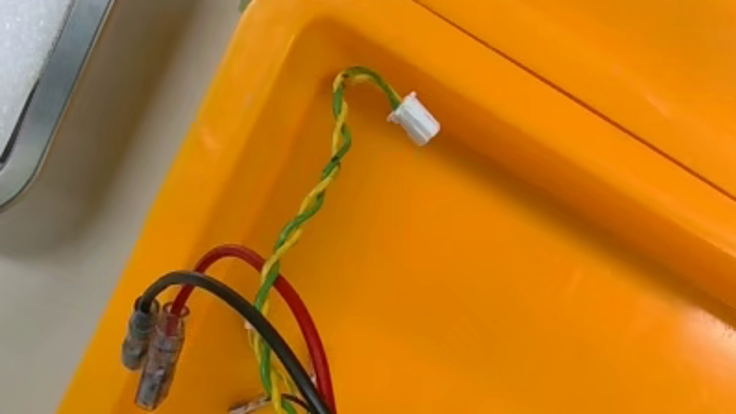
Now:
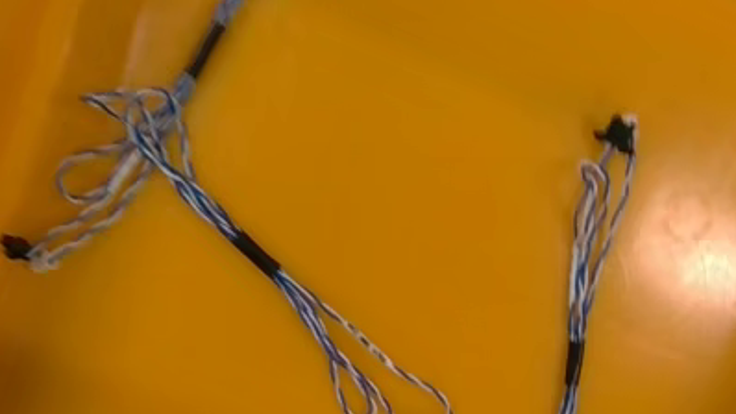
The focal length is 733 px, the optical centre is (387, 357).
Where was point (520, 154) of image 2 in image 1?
out of view
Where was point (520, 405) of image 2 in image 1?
out of view
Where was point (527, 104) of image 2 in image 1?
out of view
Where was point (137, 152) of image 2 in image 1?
out of view
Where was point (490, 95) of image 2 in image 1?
out of view
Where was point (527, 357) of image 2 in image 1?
out of view
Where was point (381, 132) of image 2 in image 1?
out of view
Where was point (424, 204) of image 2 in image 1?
out of view
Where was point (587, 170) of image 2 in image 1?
out of view
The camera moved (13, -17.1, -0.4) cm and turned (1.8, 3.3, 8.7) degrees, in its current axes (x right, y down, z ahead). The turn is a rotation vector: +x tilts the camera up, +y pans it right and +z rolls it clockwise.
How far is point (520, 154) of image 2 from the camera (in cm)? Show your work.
In image 1: out of view, so can't triangulate
Estimated depth ≈ 26.4 cm
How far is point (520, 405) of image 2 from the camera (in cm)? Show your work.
In image 1: out of view, so can't triangulate
Estimated depth ≈ 28.4 cm
